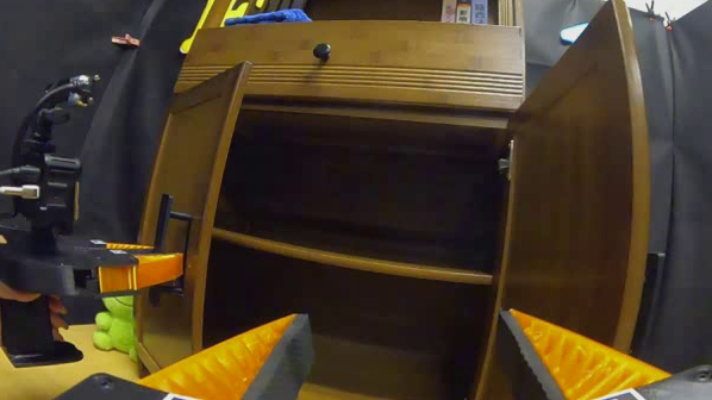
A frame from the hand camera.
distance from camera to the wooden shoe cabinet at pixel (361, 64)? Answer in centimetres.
around 53.1 centimetres
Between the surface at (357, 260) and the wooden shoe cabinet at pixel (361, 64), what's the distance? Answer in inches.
around 12.6 inches
